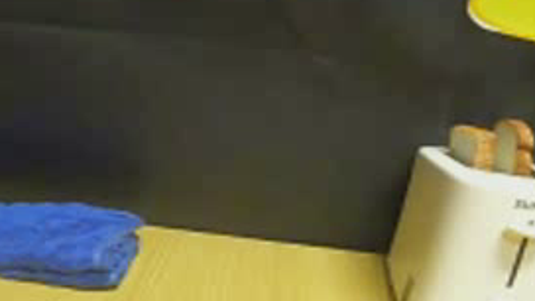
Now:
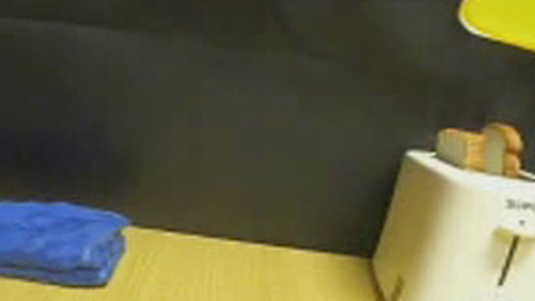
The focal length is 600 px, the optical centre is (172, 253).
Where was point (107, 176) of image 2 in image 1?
[120, 176]
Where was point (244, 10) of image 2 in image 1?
[249, 10]
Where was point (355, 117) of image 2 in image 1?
[365, 114]
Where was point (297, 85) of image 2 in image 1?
[306, 83]
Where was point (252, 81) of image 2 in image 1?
[260, 80]
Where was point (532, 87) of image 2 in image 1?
out of view
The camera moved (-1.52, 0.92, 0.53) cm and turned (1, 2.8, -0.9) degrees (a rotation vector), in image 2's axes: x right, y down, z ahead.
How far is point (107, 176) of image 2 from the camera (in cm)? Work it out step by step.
In image 1: (120, 176)
Lens distortion: too large to triangulate
Estimated depth ≈ 58.8 cm
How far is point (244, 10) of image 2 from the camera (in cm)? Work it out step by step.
In image 1: (249, 10)
Lens distortion: too large to triangulate
Estimated depth ≈ 48.7 cm
